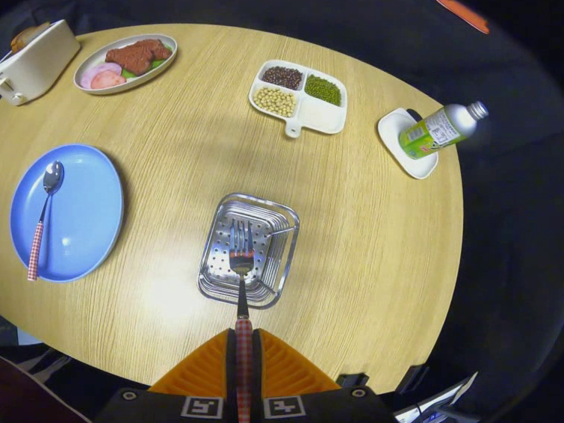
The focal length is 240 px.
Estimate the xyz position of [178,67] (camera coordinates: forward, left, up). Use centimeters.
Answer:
(33.6, 16.8, 30.2)

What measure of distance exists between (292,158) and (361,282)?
0.228 m

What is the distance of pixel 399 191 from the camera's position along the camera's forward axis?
1.273 ft

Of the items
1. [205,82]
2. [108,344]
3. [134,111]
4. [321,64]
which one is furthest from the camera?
[321,64]

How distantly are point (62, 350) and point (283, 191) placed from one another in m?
0.447

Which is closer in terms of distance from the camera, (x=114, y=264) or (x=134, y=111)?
(x=114, y=264)

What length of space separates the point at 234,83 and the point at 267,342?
0.412 m

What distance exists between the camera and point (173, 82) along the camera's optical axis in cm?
32.7

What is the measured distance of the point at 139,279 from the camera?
0.260m

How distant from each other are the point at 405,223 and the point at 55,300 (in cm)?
56.8

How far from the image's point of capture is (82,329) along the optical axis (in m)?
0.217

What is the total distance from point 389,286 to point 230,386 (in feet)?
1.121

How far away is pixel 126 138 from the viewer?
0.290 meters

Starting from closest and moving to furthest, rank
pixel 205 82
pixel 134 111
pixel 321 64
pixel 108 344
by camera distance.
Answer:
1. pixel 108 344
2. pixel 134 111
3. pixel 205 82
4. pixel 321 64

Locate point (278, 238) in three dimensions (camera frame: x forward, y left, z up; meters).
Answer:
(0.303, 0.004, -0.039)

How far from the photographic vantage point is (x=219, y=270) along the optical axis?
279mm

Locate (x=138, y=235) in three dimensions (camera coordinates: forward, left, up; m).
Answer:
(0.272, 0.181, -0.033)

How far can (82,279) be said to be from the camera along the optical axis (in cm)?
23.6

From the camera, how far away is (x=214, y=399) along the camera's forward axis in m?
0.057

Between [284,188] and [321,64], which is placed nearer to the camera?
[284,188]

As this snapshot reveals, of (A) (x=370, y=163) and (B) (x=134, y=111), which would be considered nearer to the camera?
(B) (x=134, y=111)

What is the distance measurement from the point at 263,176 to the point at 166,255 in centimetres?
17.5

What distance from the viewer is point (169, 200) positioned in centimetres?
29.2
